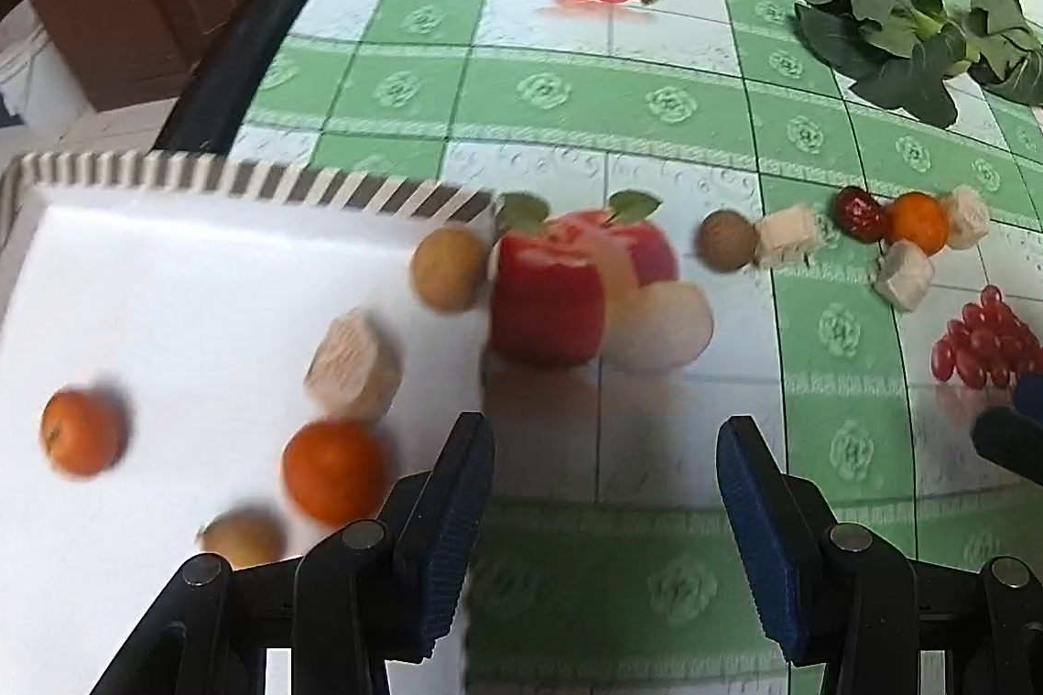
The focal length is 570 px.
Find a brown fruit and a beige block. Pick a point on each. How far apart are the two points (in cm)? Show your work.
Brown fruit: pixel (724, 241), depth: about 20.1 cm
Beige block: pixel (352, 365), depth: about 15.9 cm
Difference across the image: about 12.7 cm
Depth difference = 20.1 - 15.9 = 4.2 cm
Straight-line distance = sqrt(difference across the image^2 + depth difference^2) = sqrt(12.7^2 + 4.2^2) = 13.4 cm
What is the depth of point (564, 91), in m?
0.25
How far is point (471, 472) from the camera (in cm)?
10.2
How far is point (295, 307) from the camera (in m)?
0.18
